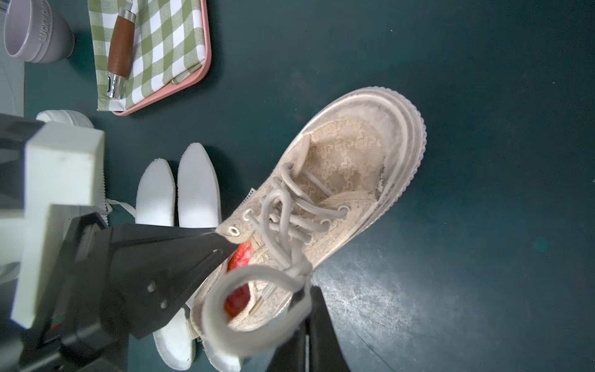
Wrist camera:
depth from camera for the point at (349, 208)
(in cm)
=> The estimated depth of the point at (349, 208) from the camera is 15.0 cm.
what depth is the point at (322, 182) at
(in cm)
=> Relative to the camera, the point at (322, 182) sits at a depth of 17.2 cm.
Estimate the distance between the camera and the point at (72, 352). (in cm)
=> From where the picture was taken, the point at (72, 352) is about 11.1 cm away.
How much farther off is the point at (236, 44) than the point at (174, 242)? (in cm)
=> Taking the point at (174, 242) as the reference, the point at (236, 44) is farther away by 12.0 cm.
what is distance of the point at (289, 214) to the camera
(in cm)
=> In this image, the depth of the point at (289, 214) is roughly 14.0 cm.
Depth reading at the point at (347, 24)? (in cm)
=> The point at (347, 24) sits 21.8 cm from the camera.
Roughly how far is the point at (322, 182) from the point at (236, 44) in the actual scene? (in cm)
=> Measured in 3D, the distance from the point at (322, 182) to the point at (236, 44) is 22.0 cm.
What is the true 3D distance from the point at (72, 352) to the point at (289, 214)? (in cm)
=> The point at (289, 214) lies at a distance from the point at (72, 352) of about 13.4 cm.
